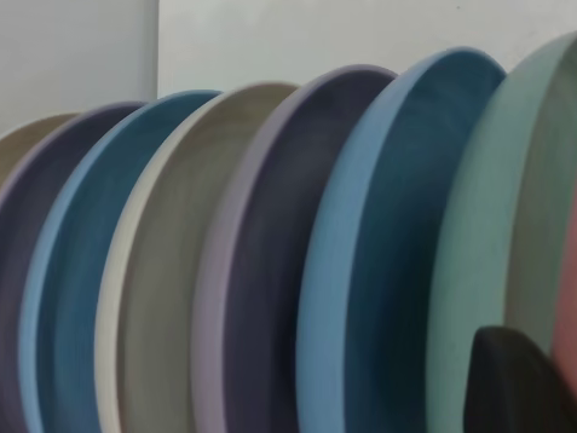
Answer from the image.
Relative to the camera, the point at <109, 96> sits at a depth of 47 cm.
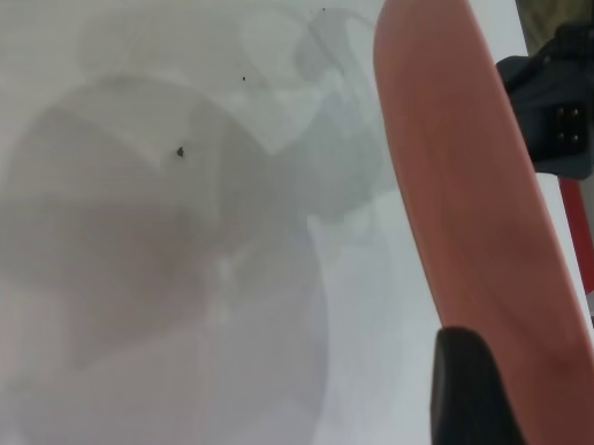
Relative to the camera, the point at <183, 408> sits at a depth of 30 cm.
